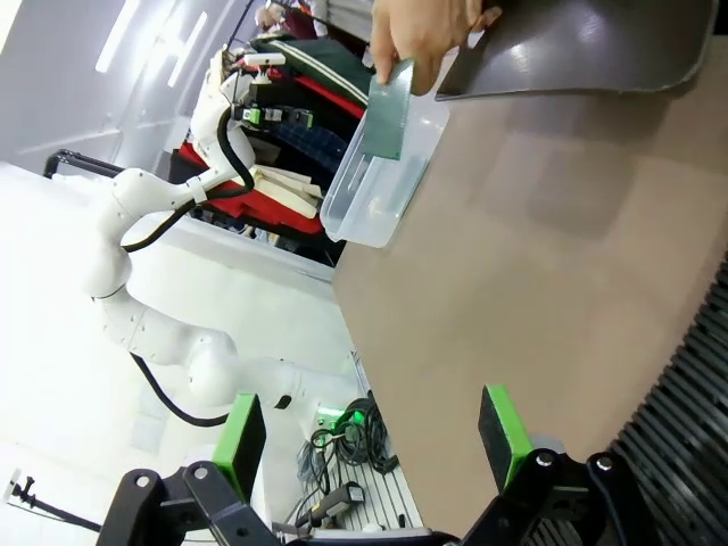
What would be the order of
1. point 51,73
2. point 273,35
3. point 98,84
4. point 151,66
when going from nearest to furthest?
1. point 273,35
2. point 51,73
3. point 98,84
4. point 151,66

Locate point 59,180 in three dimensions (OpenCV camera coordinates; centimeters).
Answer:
(-161.4, -53.5, 171.3)

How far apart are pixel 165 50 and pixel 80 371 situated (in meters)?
3.49

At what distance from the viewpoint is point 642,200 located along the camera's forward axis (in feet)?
0.96

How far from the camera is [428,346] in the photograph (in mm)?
531

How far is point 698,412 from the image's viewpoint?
183 millimetres

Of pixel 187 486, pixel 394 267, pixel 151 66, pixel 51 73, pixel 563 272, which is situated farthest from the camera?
pixel 151 66

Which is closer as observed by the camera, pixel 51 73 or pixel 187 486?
pixel 187 486

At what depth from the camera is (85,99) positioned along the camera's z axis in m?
2.43

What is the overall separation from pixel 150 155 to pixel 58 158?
3.34m

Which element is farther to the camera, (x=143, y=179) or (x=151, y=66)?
(x=151, y=66)

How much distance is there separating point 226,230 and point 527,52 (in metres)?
2.19

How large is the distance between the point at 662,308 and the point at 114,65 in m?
3.77

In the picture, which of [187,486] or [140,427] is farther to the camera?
[140,427]

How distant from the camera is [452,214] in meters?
0.59

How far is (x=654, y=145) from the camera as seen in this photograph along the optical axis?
11.39 inches

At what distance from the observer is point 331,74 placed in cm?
158.1

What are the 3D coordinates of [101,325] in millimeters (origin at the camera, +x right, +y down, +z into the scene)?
(-550, 94, 739)

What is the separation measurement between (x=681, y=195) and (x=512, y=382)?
234 millimetres

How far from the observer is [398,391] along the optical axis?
558mm

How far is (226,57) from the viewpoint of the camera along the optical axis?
1.67 meters

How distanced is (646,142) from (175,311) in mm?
1935

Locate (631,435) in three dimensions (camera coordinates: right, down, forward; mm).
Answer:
(181, 104, 223)
